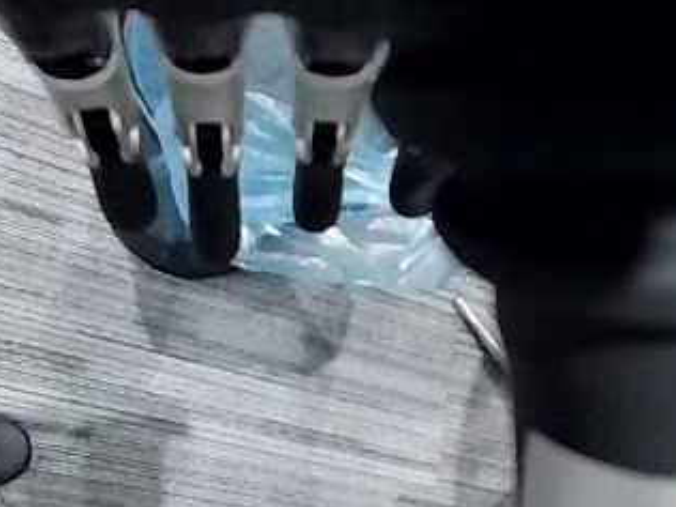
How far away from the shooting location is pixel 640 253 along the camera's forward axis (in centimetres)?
4.6

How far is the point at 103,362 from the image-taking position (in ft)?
1.74

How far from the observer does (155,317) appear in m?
0.56

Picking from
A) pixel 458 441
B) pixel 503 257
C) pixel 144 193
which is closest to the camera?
pixel 503 257

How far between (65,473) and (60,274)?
0.17 meters

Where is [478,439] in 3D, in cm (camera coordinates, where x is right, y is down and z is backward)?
(15.4, 20.3, -69.6)

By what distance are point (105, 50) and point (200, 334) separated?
0.48 meters

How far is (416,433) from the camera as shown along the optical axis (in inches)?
26.04

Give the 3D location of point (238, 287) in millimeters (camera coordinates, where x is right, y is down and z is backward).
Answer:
(-94, 33, -607)

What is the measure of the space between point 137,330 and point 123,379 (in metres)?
0.04

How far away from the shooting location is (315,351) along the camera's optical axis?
629mm

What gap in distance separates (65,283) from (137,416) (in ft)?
0.42

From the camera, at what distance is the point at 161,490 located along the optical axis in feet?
1.72

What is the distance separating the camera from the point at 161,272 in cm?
57.5

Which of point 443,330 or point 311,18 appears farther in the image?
point 443,330

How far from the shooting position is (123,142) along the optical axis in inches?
5.73

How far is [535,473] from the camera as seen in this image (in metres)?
0.06

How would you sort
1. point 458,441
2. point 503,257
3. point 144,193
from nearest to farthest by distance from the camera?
point 503,257 < point 144,193 < point 458,441

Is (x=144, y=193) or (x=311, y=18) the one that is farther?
(x=144, y=193)

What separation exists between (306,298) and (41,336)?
0.25 metres

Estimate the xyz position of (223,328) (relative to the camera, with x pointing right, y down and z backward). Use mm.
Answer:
(-106, 69, -589)

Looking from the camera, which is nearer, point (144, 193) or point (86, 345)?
point (144, 193)

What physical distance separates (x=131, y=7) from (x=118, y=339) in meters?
0.51
